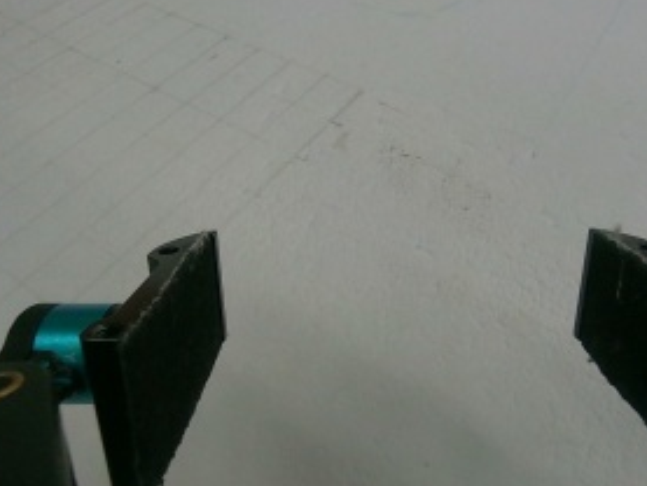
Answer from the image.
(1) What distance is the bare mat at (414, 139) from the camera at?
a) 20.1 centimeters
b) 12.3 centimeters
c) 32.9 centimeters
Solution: a
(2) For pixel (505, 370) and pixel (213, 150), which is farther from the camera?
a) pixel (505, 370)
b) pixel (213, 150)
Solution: b
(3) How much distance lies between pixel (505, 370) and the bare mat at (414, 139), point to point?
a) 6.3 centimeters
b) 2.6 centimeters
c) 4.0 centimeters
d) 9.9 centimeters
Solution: d
